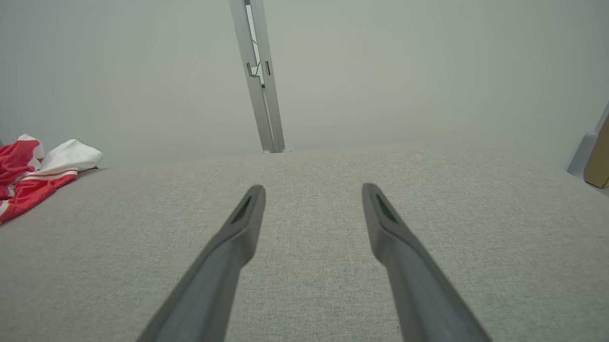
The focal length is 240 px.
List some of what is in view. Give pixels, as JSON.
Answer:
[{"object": "tan panel", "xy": [604, 148]}]

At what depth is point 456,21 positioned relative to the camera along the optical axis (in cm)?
58.8

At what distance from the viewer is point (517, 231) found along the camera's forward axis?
248 mm

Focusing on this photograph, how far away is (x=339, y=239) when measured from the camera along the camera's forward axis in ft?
0.842

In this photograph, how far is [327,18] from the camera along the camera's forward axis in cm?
60.2

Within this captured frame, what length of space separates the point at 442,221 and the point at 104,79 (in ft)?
3.037

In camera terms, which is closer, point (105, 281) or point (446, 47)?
point (105, 281)

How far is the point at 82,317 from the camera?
210 millimetres

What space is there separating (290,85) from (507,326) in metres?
0.658

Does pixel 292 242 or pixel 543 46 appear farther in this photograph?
pixel 543 46

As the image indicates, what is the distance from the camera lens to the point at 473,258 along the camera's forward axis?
0.738ft

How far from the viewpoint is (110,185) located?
1.359 ft

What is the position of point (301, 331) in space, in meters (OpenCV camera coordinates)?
(-0.002, 0.125, 0.185)

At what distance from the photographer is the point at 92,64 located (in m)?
0.681

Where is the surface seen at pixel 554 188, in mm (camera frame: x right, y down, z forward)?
(329, 23, 307)

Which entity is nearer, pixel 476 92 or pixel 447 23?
pixel 447 23

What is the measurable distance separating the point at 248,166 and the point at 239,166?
0.060 feet

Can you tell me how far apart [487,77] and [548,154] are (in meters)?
0.360
